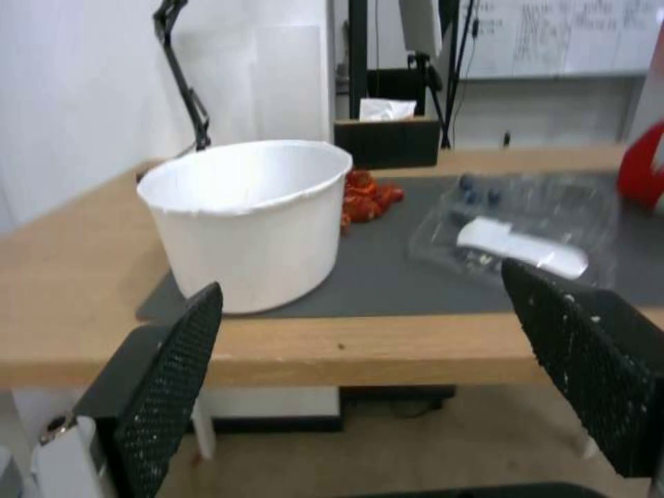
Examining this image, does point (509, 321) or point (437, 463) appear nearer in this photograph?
point (509, 321)

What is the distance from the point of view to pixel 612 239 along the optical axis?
421 mm

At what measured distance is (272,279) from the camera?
0.32 metres

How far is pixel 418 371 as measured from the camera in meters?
0.28

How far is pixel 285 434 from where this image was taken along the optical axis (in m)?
1.20

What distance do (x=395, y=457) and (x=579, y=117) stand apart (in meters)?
2.88

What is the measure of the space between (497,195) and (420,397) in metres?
0.91

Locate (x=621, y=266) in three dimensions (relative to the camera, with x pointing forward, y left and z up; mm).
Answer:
(374, -325, -13)

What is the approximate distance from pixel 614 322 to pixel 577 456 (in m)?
1.35

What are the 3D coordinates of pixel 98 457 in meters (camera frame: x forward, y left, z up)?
(0.064, 0.045, -0.030)

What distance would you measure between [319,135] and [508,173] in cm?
43.2

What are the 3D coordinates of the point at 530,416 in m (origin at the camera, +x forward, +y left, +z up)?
(1.225, -0.730, -0.452)

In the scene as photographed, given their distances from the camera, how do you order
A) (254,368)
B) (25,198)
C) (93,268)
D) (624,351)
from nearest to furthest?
(624,351) → (254,368) → (93,268) → (25,198)

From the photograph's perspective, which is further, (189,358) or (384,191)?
(384,191)

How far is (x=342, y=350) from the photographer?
0.29 meters

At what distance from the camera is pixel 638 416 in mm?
66

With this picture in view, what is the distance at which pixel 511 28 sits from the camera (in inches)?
92.40

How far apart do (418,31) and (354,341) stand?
4.520 feet

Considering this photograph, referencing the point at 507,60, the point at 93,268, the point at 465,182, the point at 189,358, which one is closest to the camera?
the point at 189,358

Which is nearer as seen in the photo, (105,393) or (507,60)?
(105,393)

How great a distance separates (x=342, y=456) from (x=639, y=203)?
948mm

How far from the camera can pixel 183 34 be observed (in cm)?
81.1

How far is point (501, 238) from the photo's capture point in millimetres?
382
